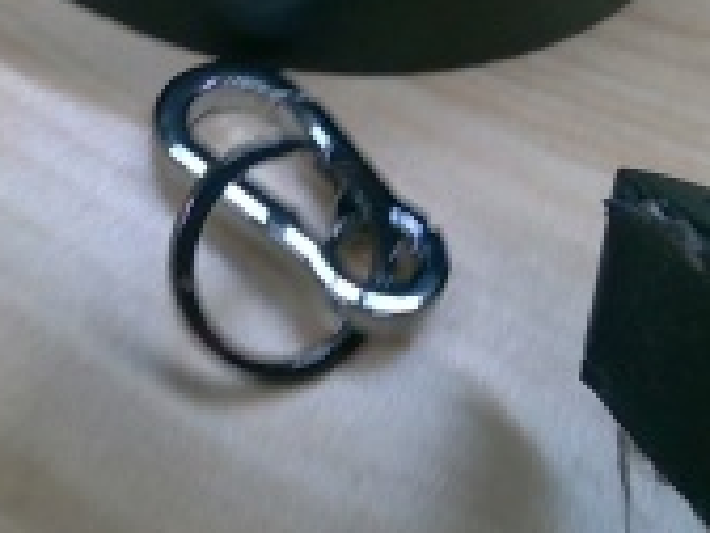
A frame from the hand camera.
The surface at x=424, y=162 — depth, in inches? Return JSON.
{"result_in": 5.3}
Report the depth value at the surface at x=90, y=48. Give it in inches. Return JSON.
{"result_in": 5.3}
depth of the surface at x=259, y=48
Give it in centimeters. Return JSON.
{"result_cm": 13.5}
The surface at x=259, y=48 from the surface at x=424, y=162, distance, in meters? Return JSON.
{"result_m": 0.030}
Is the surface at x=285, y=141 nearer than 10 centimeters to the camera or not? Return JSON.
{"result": false}
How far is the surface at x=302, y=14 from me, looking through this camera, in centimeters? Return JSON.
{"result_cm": 12.7}
